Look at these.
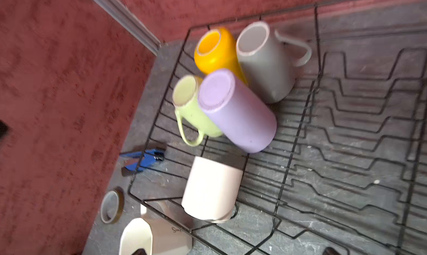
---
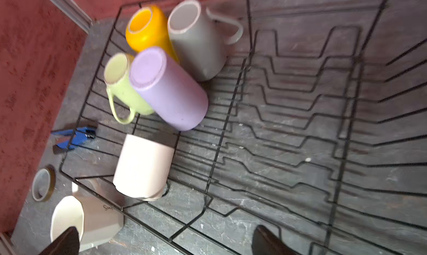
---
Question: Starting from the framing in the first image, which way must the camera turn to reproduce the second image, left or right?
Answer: right

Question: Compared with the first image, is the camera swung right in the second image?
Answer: yes

